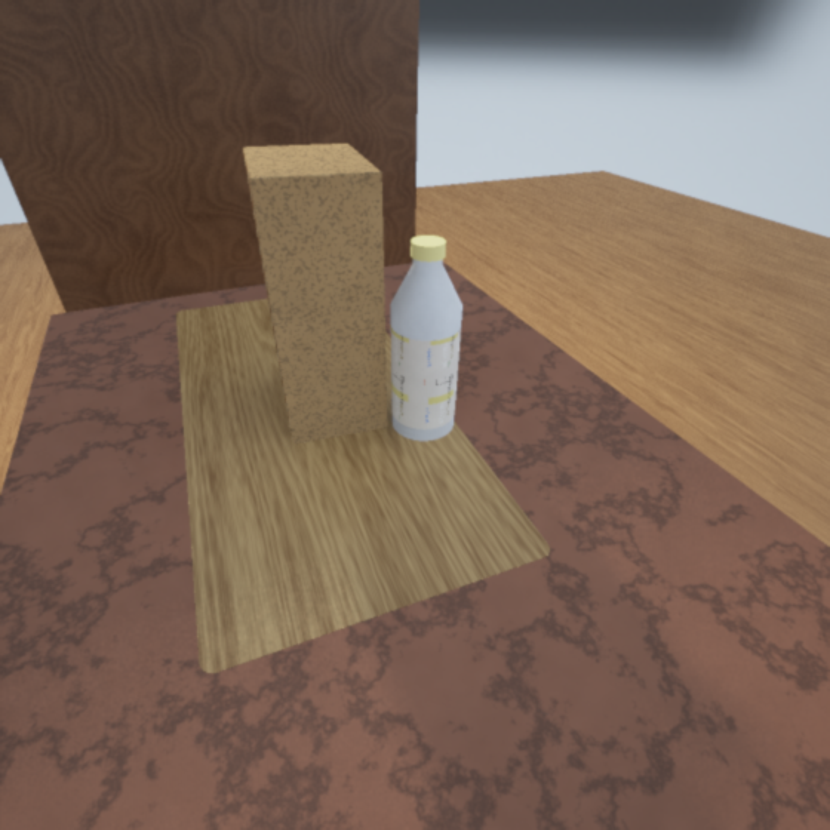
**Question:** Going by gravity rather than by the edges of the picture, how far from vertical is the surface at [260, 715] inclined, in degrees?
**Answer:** 90

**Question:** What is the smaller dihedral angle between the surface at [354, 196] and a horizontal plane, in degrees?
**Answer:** 90

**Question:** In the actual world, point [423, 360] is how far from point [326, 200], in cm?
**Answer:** 16

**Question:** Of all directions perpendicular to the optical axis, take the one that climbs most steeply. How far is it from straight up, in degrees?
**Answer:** 37

